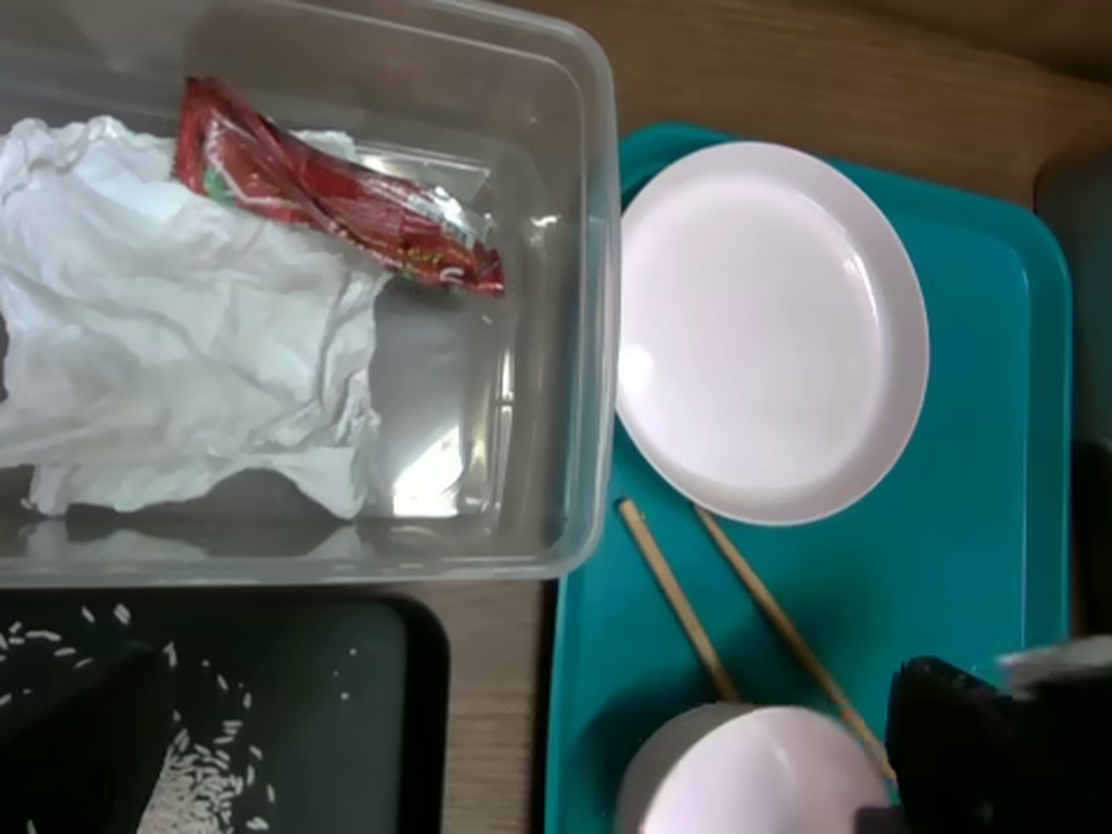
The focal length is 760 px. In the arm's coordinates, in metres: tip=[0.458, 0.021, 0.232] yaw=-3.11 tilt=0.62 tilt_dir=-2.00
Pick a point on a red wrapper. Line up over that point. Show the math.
Red wrapper: pixel (244, 163)
Going straight down, the gripper lands at: (373, 560)
Gap right in the picture ≈ -0.050 m
Gap up in the picture ≈ 0.147 m
Picture right, in the arm's axes = (cos(yaw), sin(yaw)) = (cos(-3.11), sin(-3.11)) = (-1.000, -0.032)
Picture up, in the arm's axes = (-sin(yaw), cos(yaw)) = (0.032, -1.000)
Move = gap right × picture right + gap up × picture up = -0.050 × (-1.000, -0.032) + 0.147 × (0.032, -1.000) = (0.055, -0.145) m
New position = tip + move = (0.458, 0.021) + (0.055, -0.145) = (0.513, -0.124) m
Length of the move = √(0.055² + (-0.145)²) = 0.155 m
Lined up before moving (within 0.02 m)? 0.155 ≥ 0.02, so no
